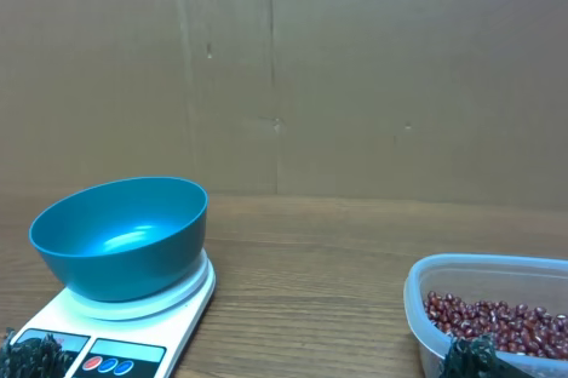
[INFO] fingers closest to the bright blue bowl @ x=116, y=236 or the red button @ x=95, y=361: the red button
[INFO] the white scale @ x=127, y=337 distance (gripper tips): 27 centimetres
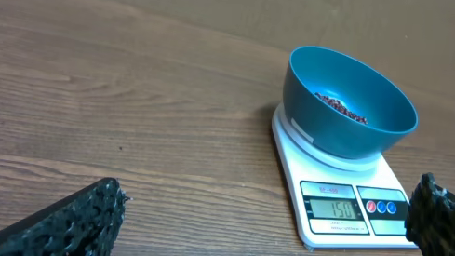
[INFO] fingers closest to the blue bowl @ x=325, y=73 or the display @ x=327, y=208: the display
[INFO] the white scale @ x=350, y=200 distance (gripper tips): 26 centimetres
